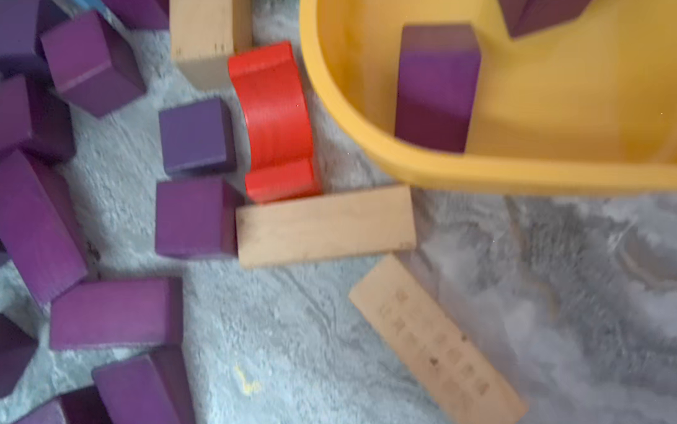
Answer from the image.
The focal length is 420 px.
how far away is the surface at 668,302 from the camera in this shot
Answer in centimetres.

17.5

Does the surface at 100,92 sit beyond the 10 centimetres mark from the camera? True or false?

True.

How far is the surface at 451,192 away from the surface at 100,92, in centimetres?

16.8

